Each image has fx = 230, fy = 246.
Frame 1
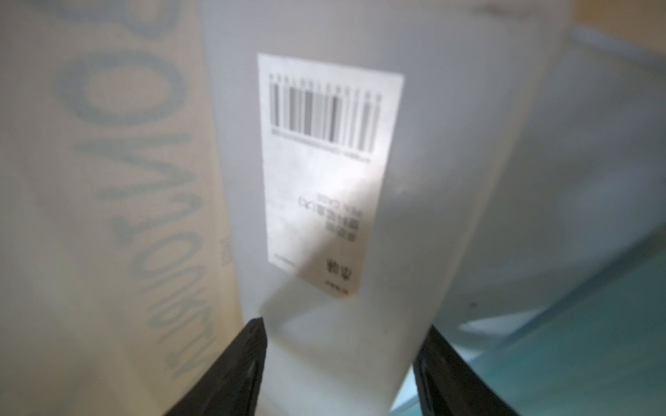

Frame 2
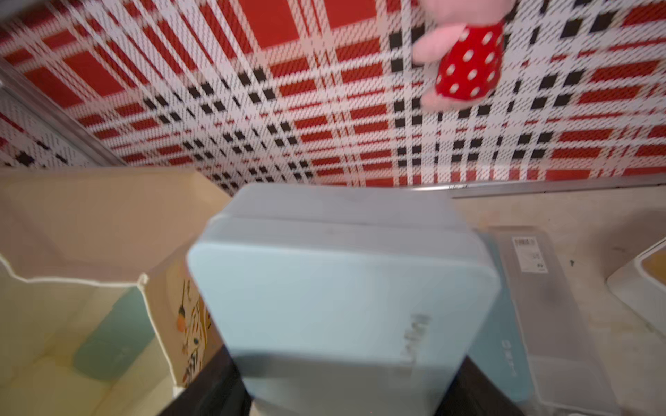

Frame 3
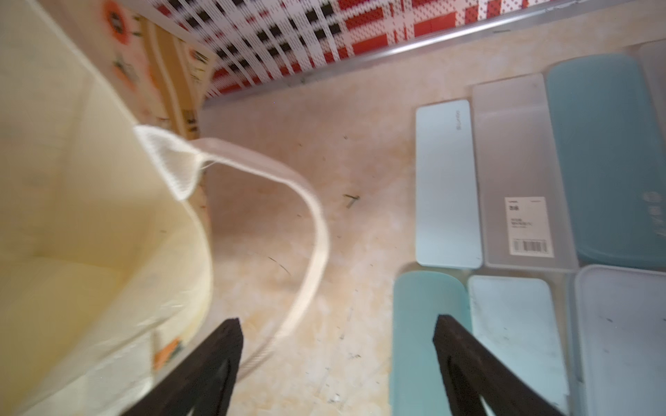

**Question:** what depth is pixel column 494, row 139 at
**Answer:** 28.1 centimeters

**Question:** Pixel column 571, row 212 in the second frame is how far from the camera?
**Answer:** 39.6 centimeters

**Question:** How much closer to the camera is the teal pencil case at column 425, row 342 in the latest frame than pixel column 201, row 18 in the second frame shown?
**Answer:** 9.6 centimeters

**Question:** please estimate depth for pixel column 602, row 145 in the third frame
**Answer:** 23.6 centimeters

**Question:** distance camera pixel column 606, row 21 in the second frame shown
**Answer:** 28.9 centimeters

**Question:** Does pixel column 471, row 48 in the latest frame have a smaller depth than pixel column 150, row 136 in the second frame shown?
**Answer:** yes

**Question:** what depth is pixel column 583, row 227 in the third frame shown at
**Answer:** 22.1 centimeters

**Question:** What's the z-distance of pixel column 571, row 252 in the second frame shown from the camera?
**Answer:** 35.8 centimeters

